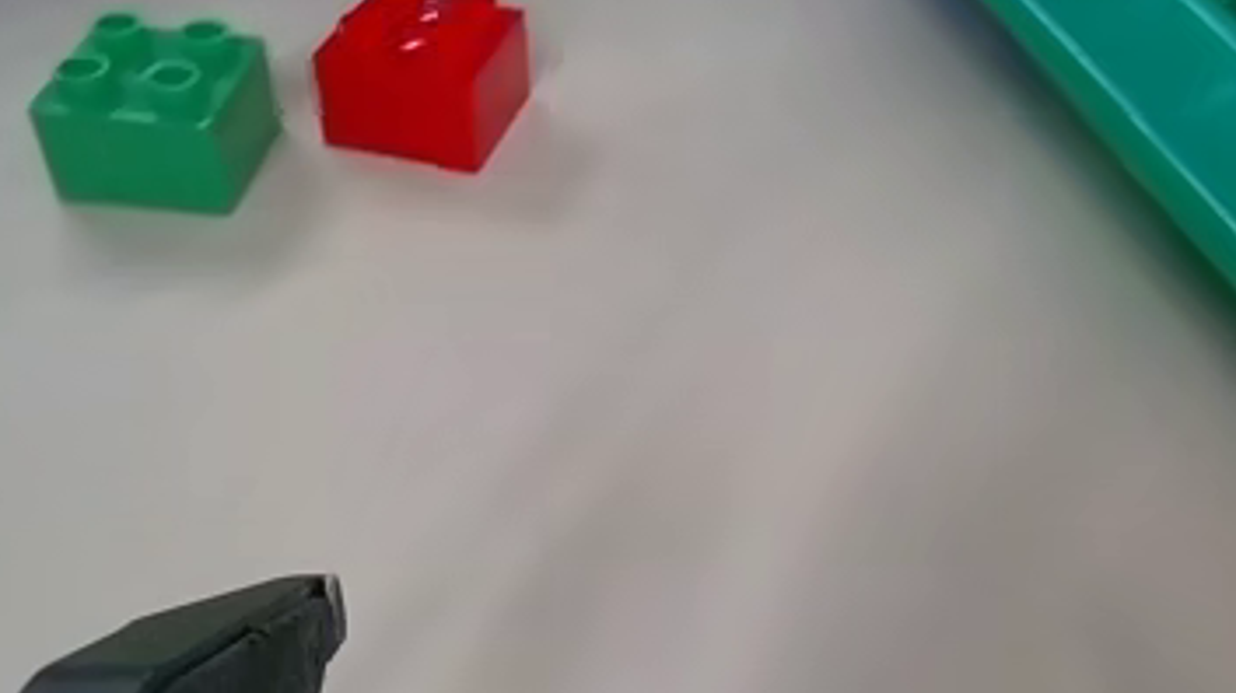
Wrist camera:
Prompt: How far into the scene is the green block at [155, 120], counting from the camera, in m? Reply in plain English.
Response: The range from the camera to the green block at [155, 120] is 0.234 m.

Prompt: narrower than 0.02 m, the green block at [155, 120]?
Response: No.

